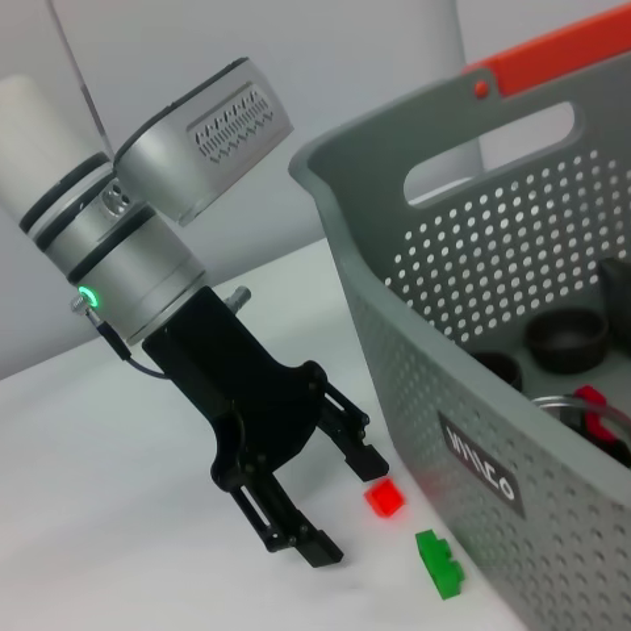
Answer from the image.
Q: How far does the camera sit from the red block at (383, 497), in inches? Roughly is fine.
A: Its depth is about 18 inches.
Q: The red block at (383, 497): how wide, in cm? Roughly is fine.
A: 2 centimeters
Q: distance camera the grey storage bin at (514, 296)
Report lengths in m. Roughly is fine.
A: Looks like 0.50 meters.
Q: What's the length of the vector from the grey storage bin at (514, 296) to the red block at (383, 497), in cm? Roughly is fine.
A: Around 15 centimeters.
